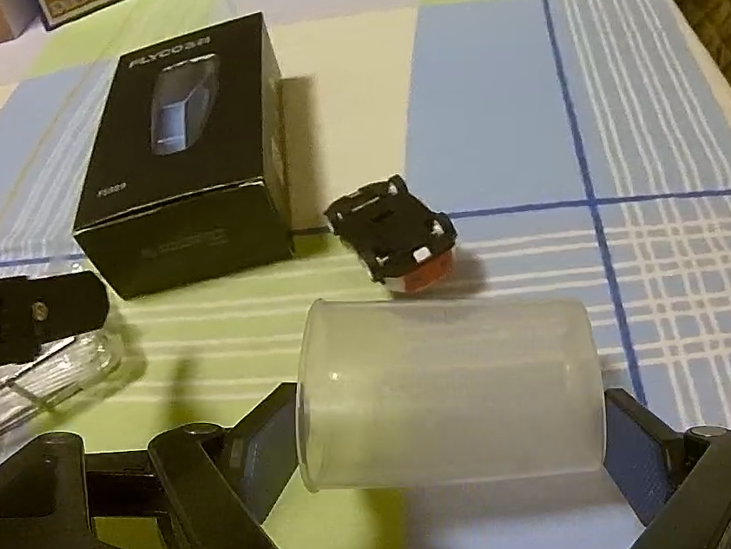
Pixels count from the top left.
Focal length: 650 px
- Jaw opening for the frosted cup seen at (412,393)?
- 0.040m
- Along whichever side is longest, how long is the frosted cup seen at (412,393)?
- 0.063m
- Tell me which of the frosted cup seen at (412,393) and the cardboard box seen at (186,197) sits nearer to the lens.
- the frosted cup
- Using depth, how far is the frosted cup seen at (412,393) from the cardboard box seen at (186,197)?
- 0.130m
